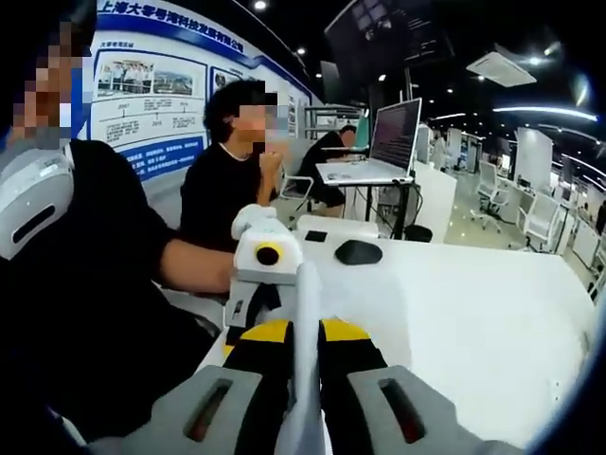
**Question:** Along whichever side is longest, how long is the black mouse? Measure in inches. Round it. Return JSON.
**Answer:** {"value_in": 4}

**Question:** For this image, determine the depth of the laptop. Measure in inches. Round it. Return JSON.
**Answer:** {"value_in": 23}

**Question:** Need the closer of the black mouse and the papers to the camera. Return JSON.
**Answer:** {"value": "papers"}

